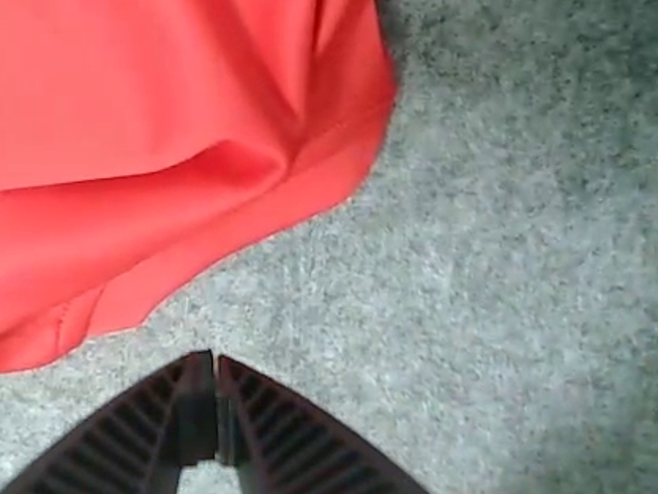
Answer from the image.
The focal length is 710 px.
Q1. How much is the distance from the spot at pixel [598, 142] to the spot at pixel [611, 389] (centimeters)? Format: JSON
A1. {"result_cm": 7.7}

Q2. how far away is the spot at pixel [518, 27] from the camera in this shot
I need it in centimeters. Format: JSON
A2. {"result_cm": 21.6}

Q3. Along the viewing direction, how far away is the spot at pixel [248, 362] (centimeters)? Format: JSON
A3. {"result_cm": 23.9}

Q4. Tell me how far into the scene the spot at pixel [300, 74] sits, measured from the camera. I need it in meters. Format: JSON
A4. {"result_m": 0.169}

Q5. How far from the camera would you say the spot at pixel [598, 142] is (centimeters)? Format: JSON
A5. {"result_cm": 22.1}

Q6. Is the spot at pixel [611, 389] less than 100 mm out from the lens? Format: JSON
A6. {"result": false}

